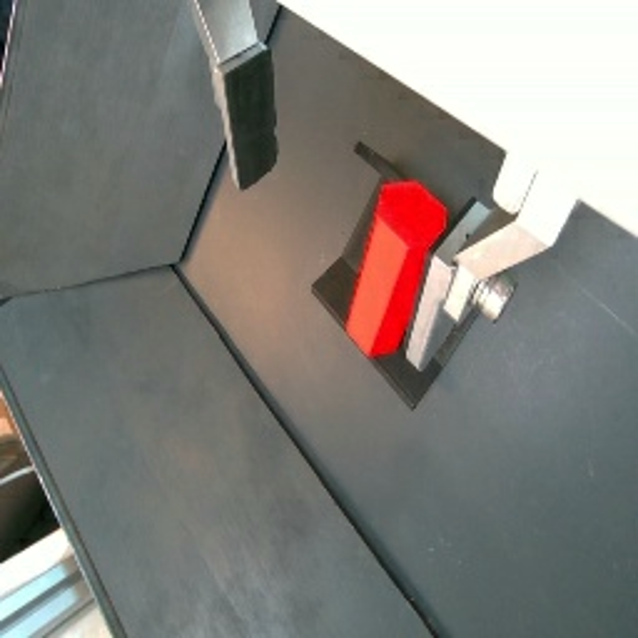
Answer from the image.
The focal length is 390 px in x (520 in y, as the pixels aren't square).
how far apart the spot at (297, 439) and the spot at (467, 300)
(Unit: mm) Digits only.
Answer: 328
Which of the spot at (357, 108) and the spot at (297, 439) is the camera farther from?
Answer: spot at (297, 439)
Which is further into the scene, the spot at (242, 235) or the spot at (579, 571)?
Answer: spot at (242, 235)
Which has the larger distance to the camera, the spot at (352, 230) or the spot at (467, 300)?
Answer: spot at (352, 230)
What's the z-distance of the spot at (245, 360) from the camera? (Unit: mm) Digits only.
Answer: 445
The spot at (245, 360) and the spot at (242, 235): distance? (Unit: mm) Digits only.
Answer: 106
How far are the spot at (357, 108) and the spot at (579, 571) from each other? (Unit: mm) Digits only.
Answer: 338
